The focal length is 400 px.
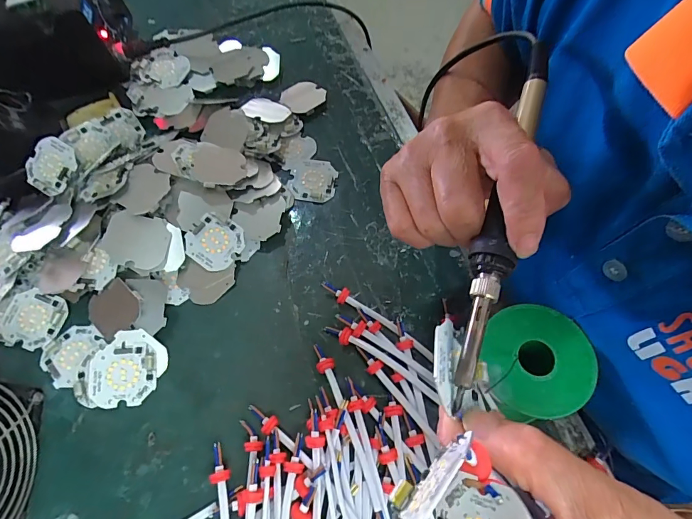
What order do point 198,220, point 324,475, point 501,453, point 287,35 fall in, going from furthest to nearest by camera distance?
1. point 287,35
2. point 198,220
3. point 324,475
4. point 501,453

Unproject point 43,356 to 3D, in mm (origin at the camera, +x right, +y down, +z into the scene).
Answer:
(-246, 79, 320)

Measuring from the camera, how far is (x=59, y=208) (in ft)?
1.123

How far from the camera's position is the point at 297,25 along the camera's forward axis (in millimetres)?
488

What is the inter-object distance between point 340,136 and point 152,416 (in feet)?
1.008

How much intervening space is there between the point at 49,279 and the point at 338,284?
0.237m

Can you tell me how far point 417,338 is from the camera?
1.060 feet

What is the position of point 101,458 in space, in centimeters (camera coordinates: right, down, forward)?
(-18.0, 14.6, 28.9)

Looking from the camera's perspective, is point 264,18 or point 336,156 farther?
point 264,18

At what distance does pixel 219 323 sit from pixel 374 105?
0.276 meters

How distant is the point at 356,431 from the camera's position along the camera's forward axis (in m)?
0.283

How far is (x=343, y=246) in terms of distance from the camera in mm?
361

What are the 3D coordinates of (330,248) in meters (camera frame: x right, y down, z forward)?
(-0.015, -0.010, 0.361)

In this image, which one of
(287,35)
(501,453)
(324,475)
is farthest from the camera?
(287,35)

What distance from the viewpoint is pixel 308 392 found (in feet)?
1.003

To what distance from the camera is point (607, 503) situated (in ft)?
0.471

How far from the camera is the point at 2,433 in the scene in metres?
0.263

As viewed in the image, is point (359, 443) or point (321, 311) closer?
point (359, 443)

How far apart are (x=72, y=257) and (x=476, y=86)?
0.350 metres

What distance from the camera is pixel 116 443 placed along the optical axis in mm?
293

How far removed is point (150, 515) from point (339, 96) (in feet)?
1.352

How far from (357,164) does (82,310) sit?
0.280 meters
